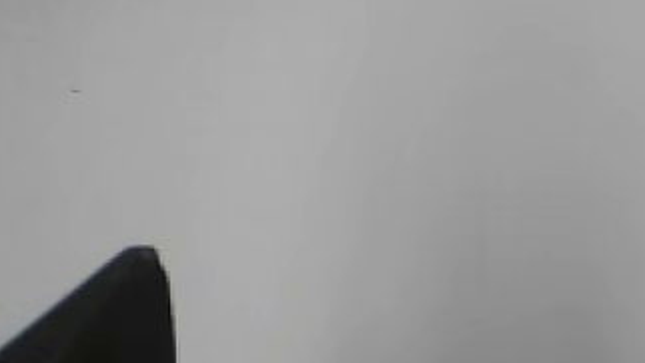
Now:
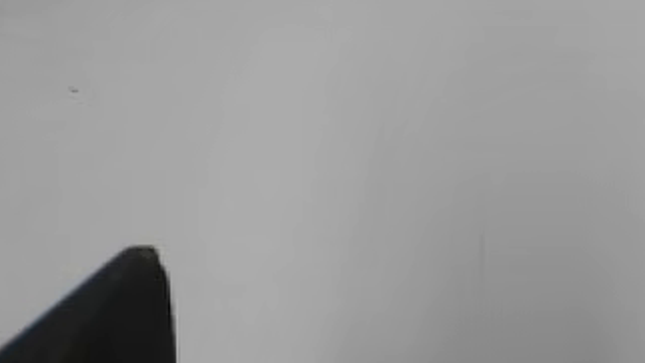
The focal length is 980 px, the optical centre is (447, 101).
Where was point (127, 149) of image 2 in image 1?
[127, 149]
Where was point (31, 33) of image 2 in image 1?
[31, 33]
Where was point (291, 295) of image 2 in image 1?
[292, 296]
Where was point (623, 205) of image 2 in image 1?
[623, 205]
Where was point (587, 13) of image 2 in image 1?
[587, 13]
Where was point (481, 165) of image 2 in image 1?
[481, 165]
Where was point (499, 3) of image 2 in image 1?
[499, 3]
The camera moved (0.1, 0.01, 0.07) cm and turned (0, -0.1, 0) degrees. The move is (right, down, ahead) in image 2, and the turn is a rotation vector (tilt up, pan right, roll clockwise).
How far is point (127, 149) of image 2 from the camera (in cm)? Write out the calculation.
Match in image 1: (127, 149)
Lens distortion: small
Without the rotation = (127, 149) rotated by (0, 0.1, 0) degrees = (129, 149)
Parallax in x = 129 - 127 = 2 px, too small to triangulate
Estimated depth: about 38.0 cm
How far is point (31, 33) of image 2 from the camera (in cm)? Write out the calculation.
Match in image 1: (31, 33)
Lens distortion: small
Without the rotation = (31, 33) rotated by (0, 0.1, 0) degrees = (33, 33)
Parallax in x = 33 - 31 = 2 px, too small to triangulate
Estimated depth: about 40.6 cm
